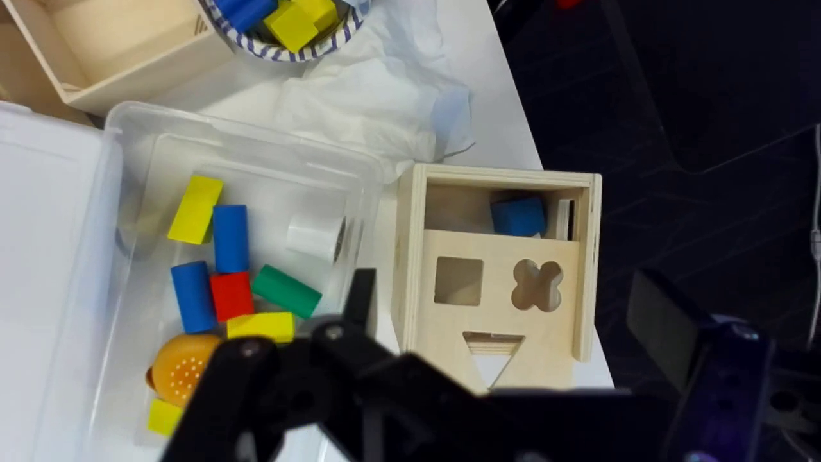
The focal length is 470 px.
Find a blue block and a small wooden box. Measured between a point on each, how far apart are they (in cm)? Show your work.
Blue block: pixel (189, 274), depth ~ 41.3 cm
Small wooden box: pixel (469, 283), depth ~ 35.7 cm
Difference across the image ~ 23.9 cm
Depth difference = 41.3 - 35.7 = 5.6 cm
Total distance = sqrt(difference across the image**2 + depth difference**2) = sqrt(23.9**2 + 5.6**2) = 24.5 cm
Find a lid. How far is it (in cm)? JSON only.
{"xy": [58, 219], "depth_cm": 36.1}
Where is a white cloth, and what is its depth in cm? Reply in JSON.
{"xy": [377, 101], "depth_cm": 41.8}
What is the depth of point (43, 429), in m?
0.372
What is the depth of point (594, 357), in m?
0.487
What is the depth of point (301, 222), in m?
0.417
